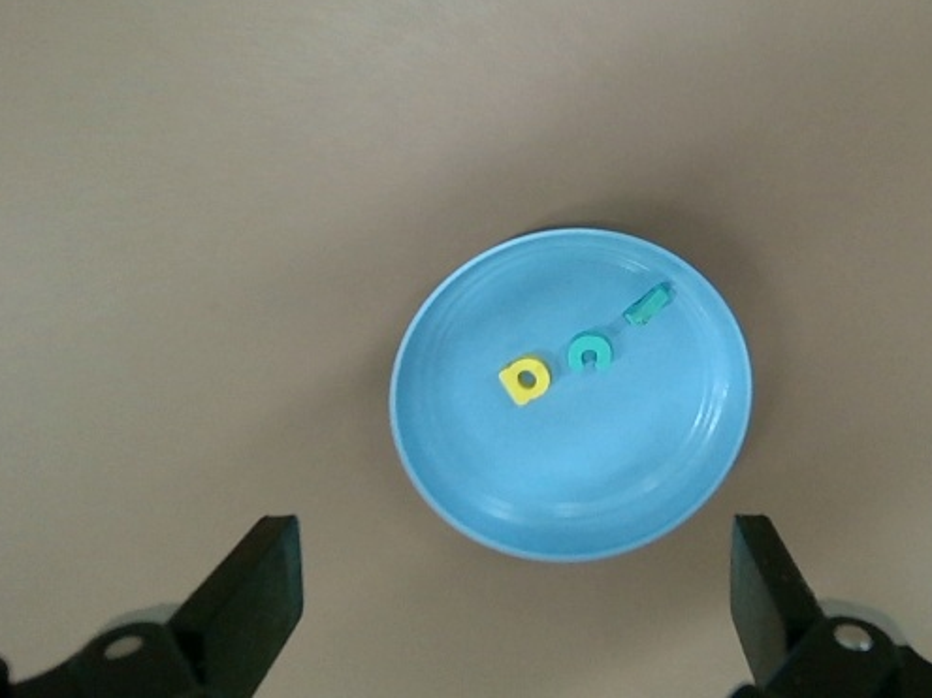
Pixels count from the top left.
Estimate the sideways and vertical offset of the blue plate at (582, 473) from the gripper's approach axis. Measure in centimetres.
right 2.0 cm, down 8.9 cm

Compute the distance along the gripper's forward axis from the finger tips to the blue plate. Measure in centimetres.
25.6 cm

